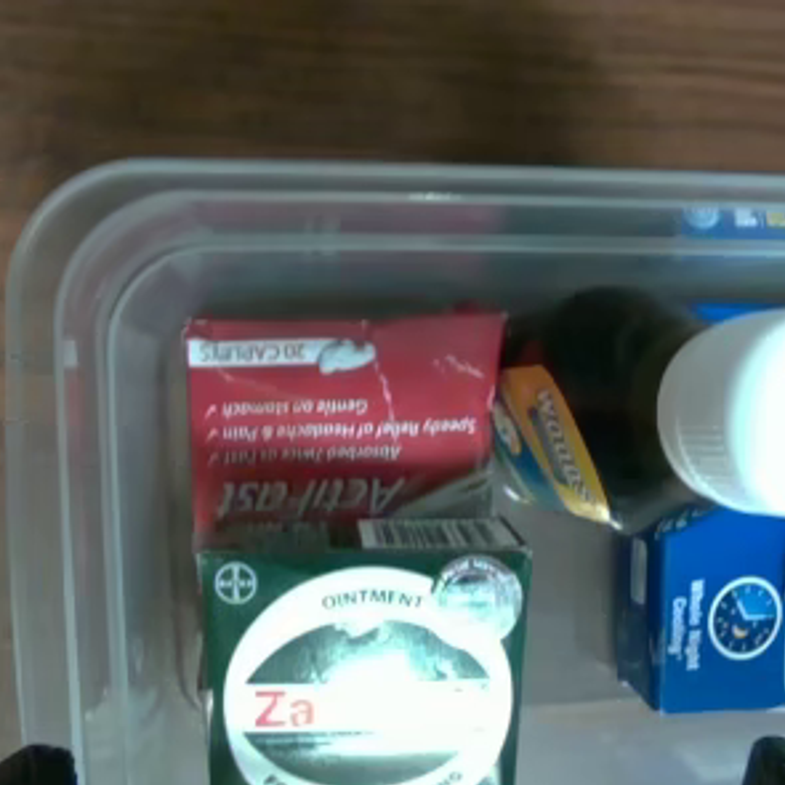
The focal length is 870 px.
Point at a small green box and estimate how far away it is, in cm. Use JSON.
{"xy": [368, 610], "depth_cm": 16.4}
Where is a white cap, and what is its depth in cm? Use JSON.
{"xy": [783, 411], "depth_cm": 12.1}
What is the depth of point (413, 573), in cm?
16.4
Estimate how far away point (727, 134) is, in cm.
23.6
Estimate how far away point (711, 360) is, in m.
0.125
